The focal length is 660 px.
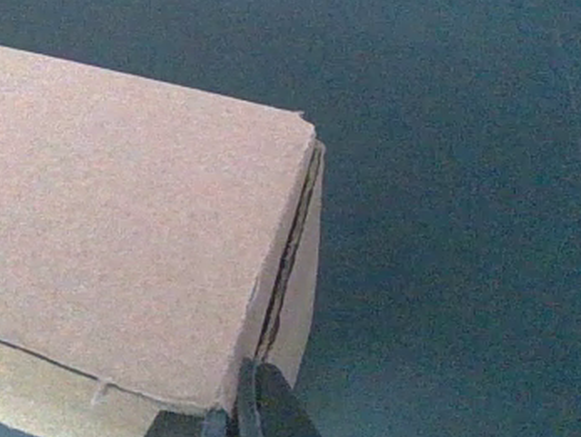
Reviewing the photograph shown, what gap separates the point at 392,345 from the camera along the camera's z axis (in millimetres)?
283

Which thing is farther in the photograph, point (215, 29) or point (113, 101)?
point (215, 29)

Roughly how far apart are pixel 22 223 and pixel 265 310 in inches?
1.52

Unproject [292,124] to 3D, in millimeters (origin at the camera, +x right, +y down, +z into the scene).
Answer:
(0, -16, 108)

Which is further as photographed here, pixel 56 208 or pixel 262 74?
pixel 262 74

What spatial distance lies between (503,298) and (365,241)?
6.1cm

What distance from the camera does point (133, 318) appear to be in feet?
0.286

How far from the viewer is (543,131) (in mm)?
307

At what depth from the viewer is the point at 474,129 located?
1.010 feet

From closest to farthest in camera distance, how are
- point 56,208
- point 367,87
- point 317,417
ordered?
1. point 56,208
2. point 317,417
3. point 367,87

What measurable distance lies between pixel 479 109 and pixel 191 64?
0.138 m

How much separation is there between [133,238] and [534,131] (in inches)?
10.02

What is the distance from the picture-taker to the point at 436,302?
0.945ft

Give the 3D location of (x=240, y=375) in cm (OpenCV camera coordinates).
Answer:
(-0.7, 2.1, 8.8)

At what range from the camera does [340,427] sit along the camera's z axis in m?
0.275

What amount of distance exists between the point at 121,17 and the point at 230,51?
0.062m

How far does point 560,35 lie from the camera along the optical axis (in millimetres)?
319

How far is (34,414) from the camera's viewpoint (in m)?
0.088

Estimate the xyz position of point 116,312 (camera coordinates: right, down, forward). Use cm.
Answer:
(-2.3, 1.3, 8.7)

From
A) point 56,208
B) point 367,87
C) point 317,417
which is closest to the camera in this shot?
point 56,208

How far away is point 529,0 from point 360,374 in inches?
7.71

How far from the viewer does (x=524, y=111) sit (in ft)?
1.016
